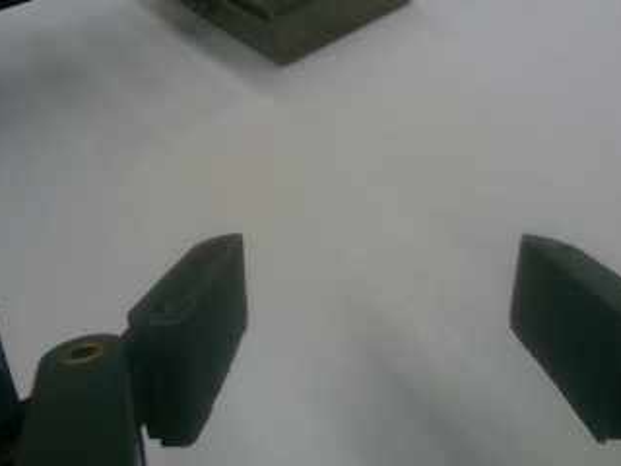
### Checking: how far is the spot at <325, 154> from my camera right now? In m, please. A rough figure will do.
around 0.24 m

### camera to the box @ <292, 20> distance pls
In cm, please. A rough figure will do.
around 29 cm

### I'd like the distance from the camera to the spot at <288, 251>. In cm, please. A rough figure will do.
around 20 cm

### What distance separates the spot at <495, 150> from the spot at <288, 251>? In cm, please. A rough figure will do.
around 12 cm

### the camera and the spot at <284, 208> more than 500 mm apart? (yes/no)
no

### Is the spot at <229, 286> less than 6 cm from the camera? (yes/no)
no

